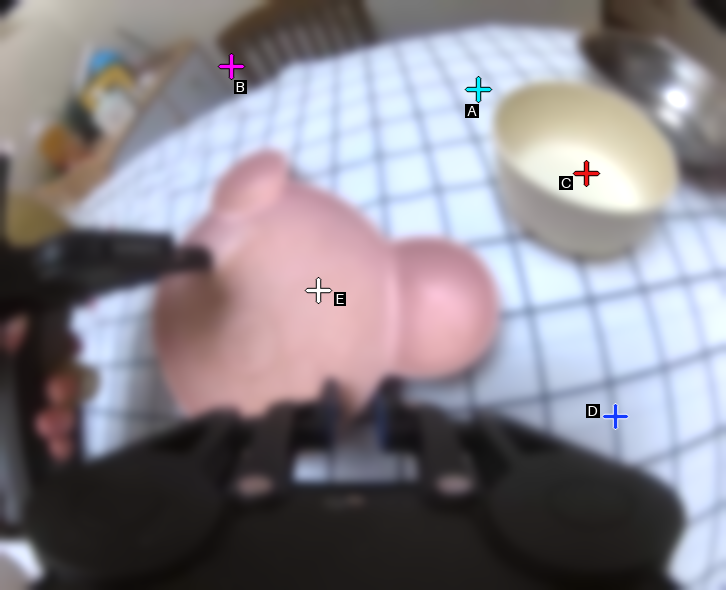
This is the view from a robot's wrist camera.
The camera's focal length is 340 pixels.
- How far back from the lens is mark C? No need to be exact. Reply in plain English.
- Approximately 18 centimetres.
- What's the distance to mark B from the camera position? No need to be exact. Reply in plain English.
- I'd estimate 82 centimetres.
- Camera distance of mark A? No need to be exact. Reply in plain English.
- It's 25 centimetres away.
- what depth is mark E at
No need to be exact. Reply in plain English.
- I'd say 19 centimetres.
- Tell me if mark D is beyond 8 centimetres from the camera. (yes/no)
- Yes
